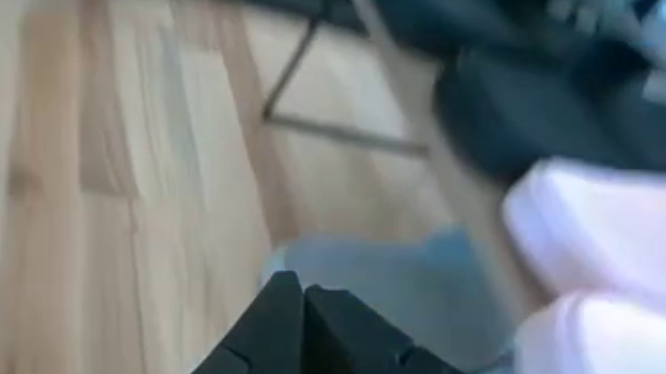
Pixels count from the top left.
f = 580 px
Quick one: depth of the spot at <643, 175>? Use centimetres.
32.7
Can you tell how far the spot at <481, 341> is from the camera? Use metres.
0.395
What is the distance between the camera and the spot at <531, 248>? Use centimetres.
25.4
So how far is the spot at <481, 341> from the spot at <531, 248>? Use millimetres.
160
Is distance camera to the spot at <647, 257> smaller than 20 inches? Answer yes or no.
yes
